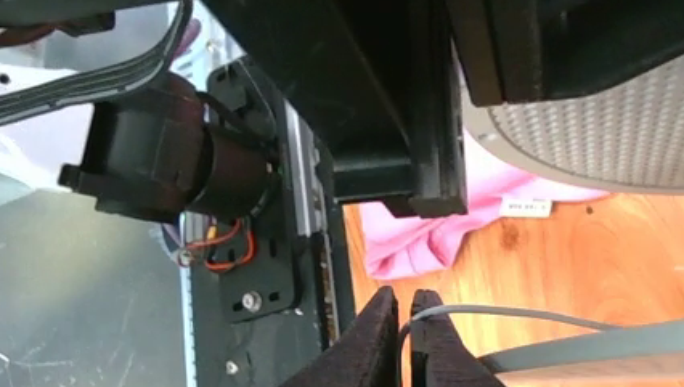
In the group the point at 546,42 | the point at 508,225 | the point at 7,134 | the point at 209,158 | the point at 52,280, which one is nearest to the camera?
the point at 546,42

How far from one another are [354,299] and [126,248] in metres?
0.242

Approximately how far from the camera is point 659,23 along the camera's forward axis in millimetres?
93

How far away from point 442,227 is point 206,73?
0.259 meters

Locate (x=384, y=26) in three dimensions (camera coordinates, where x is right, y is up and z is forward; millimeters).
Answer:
(5, 19, 78)

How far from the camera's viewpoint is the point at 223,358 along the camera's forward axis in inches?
20.14

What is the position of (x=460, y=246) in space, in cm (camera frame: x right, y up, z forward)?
(7.2, -3.2, 41.1)

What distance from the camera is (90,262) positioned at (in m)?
0.634

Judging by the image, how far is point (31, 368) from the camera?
2.168 ft

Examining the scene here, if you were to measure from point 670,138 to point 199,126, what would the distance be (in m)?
0.318

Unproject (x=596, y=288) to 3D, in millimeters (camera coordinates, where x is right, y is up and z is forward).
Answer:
(137, -51, 355)

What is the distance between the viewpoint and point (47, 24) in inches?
3.17

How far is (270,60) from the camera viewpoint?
0.066 meters

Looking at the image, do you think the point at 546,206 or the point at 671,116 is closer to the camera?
the point at 671,116

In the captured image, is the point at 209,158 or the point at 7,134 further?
the point at 209,158

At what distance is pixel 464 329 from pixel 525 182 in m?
0.095

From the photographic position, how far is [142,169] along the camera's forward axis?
40.3cm

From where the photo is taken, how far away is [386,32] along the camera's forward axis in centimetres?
7.8

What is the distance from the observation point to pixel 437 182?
85 millimetres

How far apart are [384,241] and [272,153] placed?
123 millimetres

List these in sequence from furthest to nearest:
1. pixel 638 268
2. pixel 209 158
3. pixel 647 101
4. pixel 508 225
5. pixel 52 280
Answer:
pixel 52 280
pixel 209 158
pixel 508 225
pixel 638 268
pixel 647 101

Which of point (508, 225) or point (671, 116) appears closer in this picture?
point (671, 116)

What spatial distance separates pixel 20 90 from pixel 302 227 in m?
0.203
